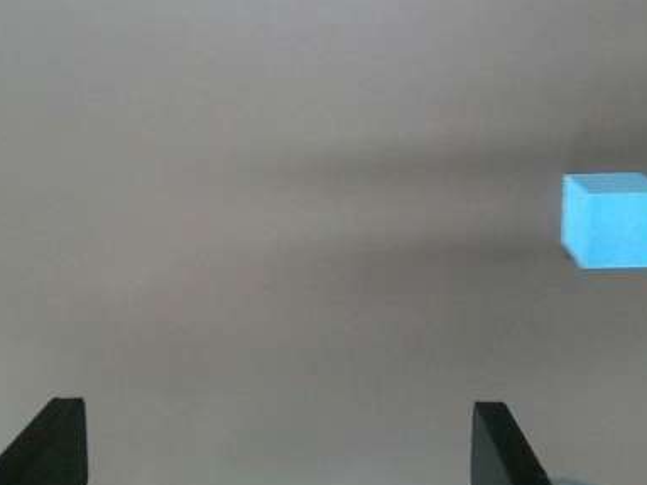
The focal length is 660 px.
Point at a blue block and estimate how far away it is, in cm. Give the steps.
Pixel: (615, 213)
Edges: (616, 173), (616, 267)
Apparent size = 267 - 173 = 94 px
Physical size: about 7.5 cm
Distance from the camera = focal length * physical size / apparent size = 660 * 7.5 / 94 = 52.7 cm
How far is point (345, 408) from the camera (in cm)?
61.0
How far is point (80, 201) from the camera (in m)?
0.576
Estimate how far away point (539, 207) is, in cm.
54.6
